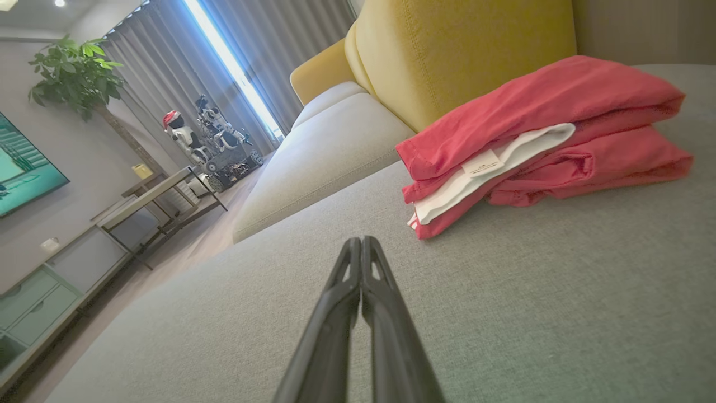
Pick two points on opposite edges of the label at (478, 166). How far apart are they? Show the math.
Actual size: about 2.6 cm
Edge pixels: (466, 172), (497, 157)
Size in pixels = sqrt((497 - 466)^2 + (172 - 157)^2) = 34 px
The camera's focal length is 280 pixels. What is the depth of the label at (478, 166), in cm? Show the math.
Depth = focal length * actual size / size in pixels = 280 * 2.6 / 34 = 21.4 cm
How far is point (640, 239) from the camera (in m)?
0.163
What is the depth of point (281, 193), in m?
0.710
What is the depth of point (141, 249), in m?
2.389
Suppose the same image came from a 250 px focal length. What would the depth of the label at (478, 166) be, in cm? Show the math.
Depth = focal length * actual size / size in pixels = 250 * 2.6 / 34 = 19.1 cm
